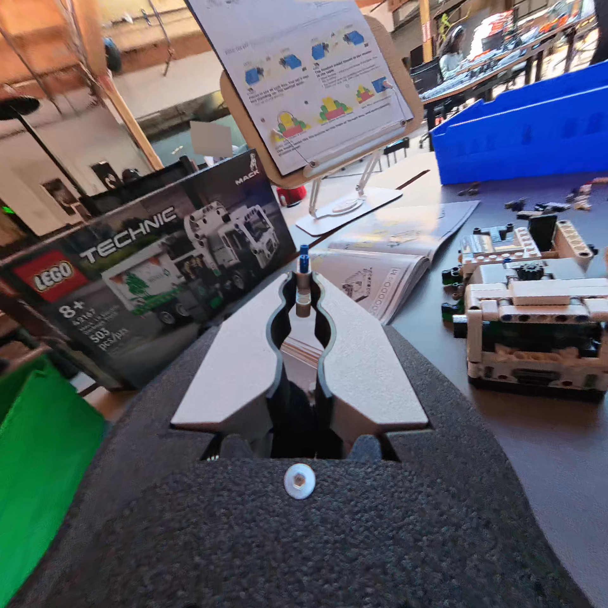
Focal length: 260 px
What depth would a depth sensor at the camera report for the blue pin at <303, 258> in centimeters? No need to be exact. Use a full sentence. The camera is separated from the blue pin at <303, 258> by 13 cm.
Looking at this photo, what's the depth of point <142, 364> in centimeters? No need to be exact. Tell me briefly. Point <142, 364> is at a depth of 33 cm.
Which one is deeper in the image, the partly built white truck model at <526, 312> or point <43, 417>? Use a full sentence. Comparing point <43, 417> with the partly built white truck model at <526, 312>, the object at greater depth is point <43, 417>.
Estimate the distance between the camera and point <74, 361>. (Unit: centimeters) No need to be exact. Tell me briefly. Measured from the camera, point <74, 361> is 31 cm away.
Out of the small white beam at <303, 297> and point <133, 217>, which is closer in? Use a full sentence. Measured from the camera, the closer of the small white beam at <303, 297> and point <133, 217> is the small white beam at <303, 297>.
